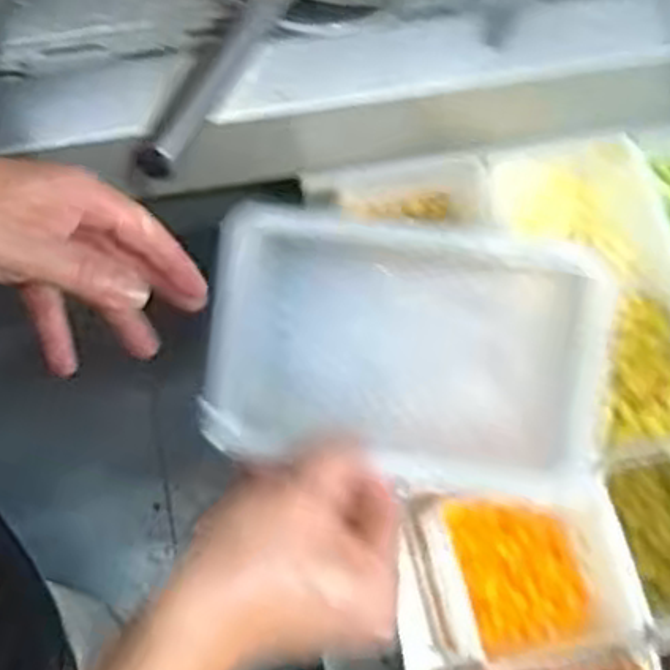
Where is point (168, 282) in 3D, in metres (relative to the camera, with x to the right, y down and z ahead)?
(-0.091, -0.029, 0.578)

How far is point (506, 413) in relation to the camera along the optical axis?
0.604 m

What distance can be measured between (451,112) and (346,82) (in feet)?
0.323

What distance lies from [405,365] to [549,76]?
38.0cm

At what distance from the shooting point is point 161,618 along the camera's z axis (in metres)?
0.479

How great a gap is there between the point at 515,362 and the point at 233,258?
0.166 metres

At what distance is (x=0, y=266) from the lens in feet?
1.593

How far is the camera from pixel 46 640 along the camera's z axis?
871 millimetres

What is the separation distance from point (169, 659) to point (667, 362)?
0.505m

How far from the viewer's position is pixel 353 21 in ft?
2.948

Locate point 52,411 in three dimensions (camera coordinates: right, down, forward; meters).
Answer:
(-0.444, 0.121, 1.661)

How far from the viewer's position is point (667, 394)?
0.847 meters

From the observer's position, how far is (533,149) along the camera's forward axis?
902 mm

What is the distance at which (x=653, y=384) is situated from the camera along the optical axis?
0.851 metres

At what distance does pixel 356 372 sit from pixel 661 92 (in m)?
0.448

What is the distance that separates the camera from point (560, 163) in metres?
0.890

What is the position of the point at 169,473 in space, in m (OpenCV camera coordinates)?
(-0.255, 0.209, 1.650)

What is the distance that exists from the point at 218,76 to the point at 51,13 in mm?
163
